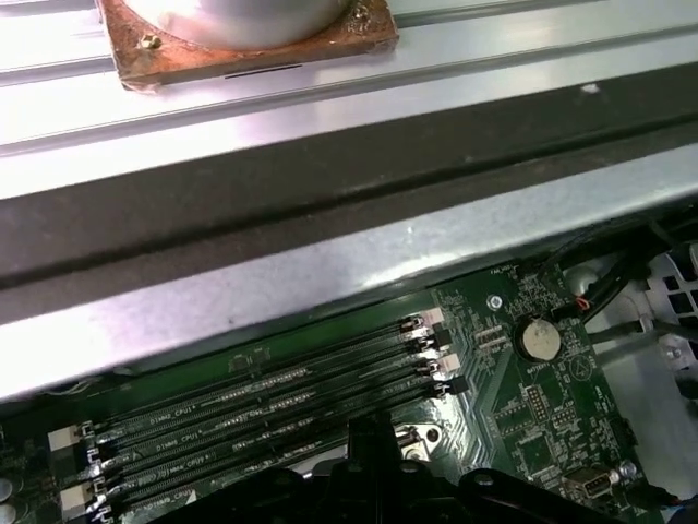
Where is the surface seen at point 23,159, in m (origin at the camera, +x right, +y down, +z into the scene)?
(-0.155, -0.051, 0.205)

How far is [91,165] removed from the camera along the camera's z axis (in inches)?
8.25

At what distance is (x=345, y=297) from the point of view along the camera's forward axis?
1.84 inches

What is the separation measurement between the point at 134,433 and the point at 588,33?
351 mm

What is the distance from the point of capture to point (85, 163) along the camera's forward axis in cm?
21.0

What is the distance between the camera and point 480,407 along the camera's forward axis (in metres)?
0.199

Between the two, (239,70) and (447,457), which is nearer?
(447,457)

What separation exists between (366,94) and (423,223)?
219 mm

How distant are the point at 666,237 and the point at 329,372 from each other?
0.182m

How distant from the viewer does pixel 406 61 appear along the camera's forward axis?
0.257 meters

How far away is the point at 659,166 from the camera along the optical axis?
0.192ft

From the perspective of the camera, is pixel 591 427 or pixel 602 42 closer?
pixel 591 427

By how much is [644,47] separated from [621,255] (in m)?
0.157

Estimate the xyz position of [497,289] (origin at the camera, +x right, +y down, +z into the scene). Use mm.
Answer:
(75, 12, 214)

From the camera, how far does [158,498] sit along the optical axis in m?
0.166

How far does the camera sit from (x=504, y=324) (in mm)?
210

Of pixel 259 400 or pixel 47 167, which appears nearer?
pixel 259 400

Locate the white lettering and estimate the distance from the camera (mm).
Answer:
(180, 413), 174 mm
